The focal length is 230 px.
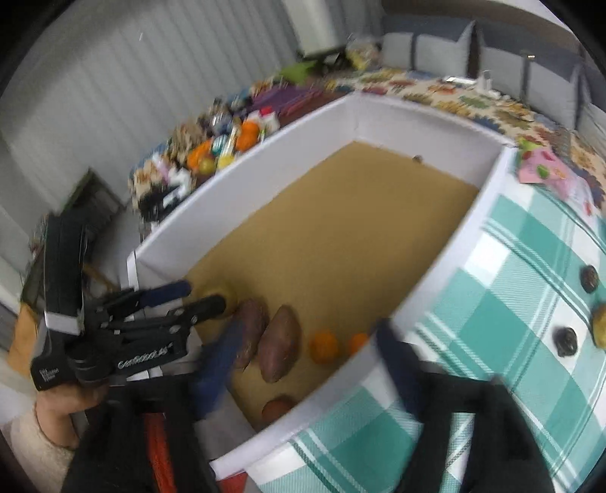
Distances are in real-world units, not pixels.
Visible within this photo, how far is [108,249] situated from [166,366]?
2676 mm

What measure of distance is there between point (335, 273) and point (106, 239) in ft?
9.945

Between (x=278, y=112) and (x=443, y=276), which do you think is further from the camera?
(x=278, y=112)

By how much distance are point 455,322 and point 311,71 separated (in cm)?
154.3

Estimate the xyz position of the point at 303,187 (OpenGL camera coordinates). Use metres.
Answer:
(-0.005, 0.123, -0.381)

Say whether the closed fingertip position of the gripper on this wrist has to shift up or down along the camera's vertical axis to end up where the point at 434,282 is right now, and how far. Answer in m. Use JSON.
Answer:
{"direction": "up", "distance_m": 0.022}

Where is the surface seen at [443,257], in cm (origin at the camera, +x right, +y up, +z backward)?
(9.7, 0.2, -14.5)

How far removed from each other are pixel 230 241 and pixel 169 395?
321 millimetres

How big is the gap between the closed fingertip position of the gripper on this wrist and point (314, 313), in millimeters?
130

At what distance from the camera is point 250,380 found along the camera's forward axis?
231 millimetres

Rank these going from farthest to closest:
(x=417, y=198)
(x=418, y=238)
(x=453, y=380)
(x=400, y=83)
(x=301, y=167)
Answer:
(x=400, y=83)
(x=301, y=167)
(x=417, y=198)
(x=418, y=238)
(x=453, y=380)

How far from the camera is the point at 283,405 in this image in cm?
20.0

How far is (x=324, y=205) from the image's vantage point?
34.4 centimetres

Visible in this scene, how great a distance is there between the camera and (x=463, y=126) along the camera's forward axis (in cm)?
22.6

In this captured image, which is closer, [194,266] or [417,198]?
[417,198]

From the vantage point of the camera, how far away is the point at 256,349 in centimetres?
23.4

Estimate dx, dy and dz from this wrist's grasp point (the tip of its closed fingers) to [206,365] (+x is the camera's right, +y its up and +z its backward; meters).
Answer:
(-0.041, -0.005, 0.049)

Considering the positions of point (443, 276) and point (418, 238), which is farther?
point (418, 238)

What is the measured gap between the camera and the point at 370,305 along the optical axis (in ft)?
0.798

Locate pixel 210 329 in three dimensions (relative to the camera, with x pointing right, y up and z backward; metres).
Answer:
(-0.127, -0.091, -0.284)

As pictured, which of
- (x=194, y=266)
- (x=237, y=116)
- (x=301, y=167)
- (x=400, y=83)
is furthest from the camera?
(x=400, y=83)

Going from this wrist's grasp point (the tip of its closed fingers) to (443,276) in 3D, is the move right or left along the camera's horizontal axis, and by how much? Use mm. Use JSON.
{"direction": "right", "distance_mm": 92}

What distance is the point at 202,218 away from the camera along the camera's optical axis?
0.326m

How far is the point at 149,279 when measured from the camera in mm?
281

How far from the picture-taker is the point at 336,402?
0.391 feet

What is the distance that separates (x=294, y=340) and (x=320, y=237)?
141 mm

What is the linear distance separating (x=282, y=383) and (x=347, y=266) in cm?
15.4
